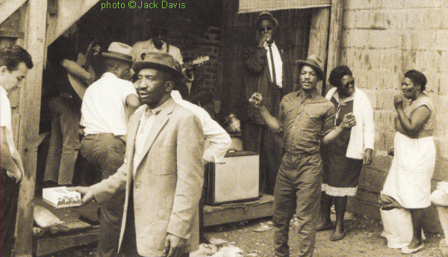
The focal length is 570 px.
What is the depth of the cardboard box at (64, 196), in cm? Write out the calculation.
Opposite edges: (42, 198), (81, 195)
Real size ≈ 33.6 cm
Size in the image = sqrt((81 - 42)^2 + (198 - 195)^2) = 39 px
Distance = focal length * real size / size in the image = 570 * 33.6 / 39 = 491.1 cm
